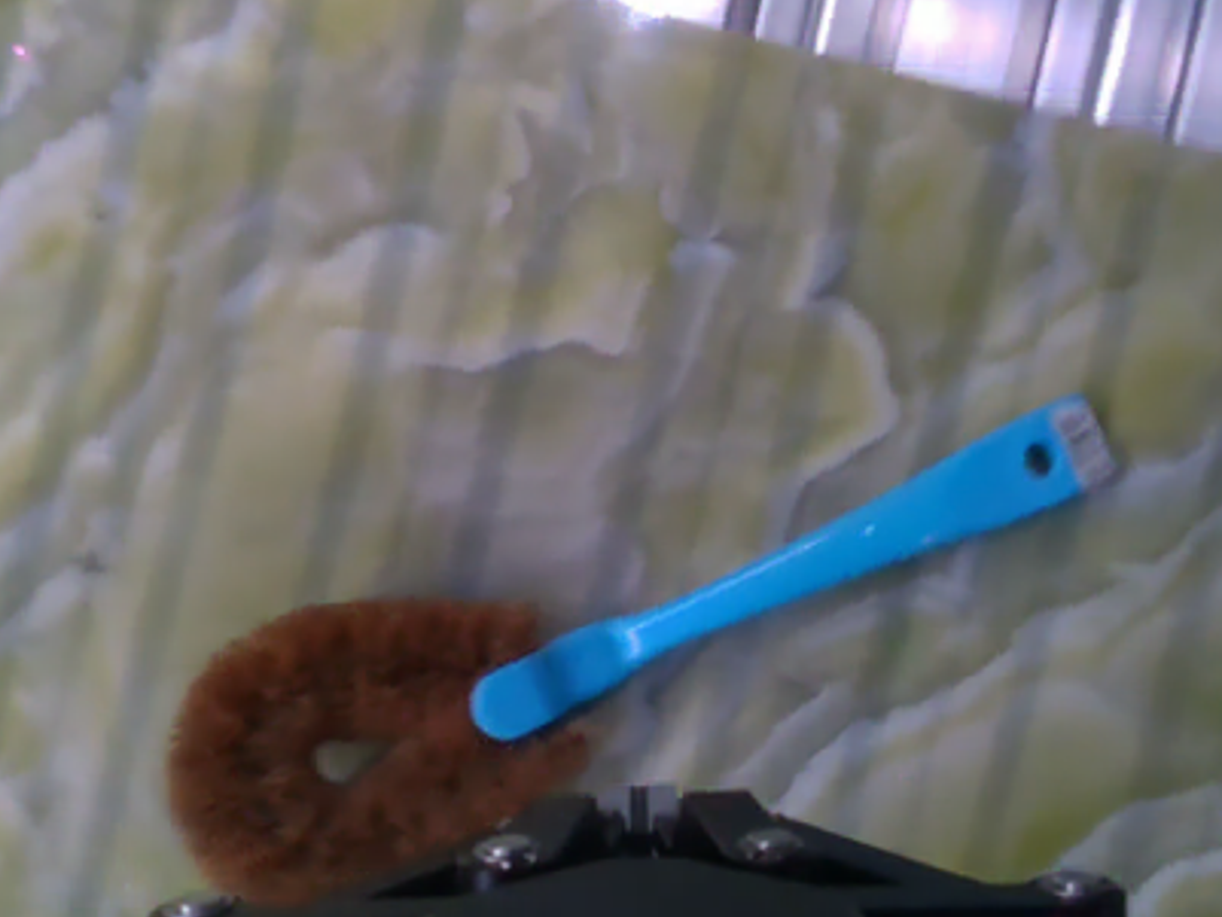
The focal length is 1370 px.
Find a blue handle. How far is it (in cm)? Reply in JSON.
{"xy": [827, 559], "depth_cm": 36.9}
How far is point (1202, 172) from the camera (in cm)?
38.2
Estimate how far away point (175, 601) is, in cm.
38.7
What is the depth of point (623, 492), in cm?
38.6
